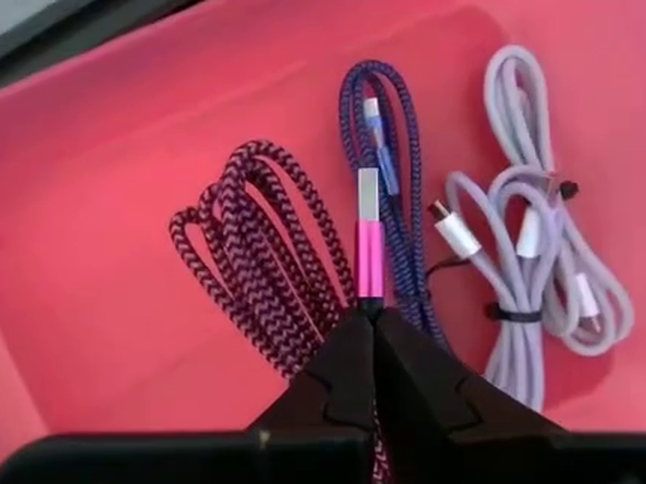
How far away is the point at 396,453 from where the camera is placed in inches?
3.26

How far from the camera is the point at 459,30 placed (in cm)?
18.8

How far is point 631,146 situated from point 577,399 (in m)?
0.107

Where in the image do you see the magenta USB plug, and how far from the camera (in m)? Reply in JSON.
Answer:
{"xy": [367, 273], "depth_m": 0.116}

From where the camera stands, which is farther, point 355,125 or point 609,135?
point 609,135

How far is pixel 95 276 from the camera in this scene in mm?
199

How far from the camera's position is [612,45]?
189 millimetres

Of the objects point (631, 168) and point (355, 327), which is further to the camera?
point (631, 168)

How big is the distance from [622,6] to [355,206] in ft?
0.427

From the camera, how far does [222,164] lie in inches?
7.57

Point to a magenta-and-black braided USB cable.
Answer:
[263, 259]

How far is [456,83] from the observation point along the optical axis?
190mm

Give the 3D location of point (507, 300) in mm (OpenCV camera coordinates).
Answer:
(69, 22, 180)

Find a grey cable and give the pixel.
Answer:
(522, 237)

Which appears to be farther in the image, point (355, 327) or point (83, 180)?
point (83, 180)

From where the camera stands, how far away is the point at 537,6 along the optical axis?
0.617 feet

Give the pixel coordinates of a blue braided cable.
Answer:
(390, 129)

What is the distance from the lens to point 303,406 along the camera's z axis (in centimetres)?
6.4

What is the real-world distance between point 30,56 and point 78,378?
0.426 ft

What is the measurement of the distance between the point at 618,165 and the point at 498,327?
81 mm

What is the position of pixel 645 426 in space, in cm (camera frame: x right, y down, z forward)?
(13.8, 7.9, 20.5)
